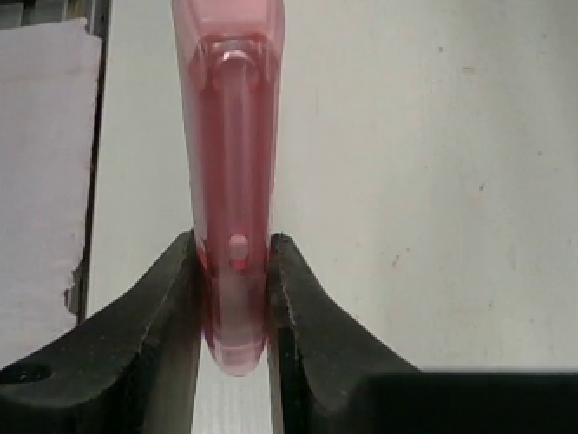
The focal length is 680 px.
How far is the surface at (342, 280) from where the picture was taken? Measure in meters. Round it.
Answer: 0.33 m
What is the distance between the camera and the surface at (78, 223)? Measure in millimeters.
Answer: 357 mm
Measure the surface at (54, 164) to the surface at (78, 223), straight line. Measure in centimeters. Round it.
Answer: 4 cm
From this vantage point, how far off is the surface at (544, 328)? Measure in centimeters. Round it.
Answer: 32 cm
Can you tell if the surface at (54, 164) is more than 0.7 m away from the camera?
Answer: no
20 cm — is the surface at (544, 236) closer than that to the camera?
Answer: no
